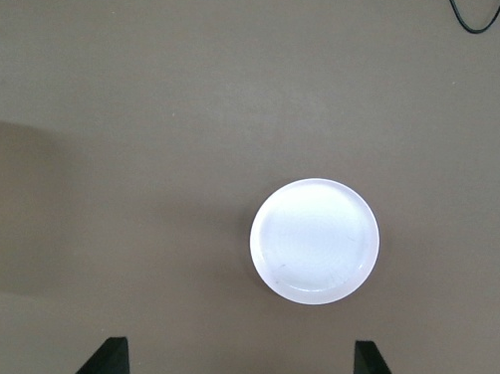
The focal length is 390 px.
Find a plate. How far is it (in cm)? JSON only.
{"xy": [315, 230], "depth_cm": 56.7}
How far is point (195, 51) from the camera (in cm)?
54.3
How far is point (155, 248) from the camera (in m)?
0.58
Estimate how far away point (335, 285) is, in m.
0.57
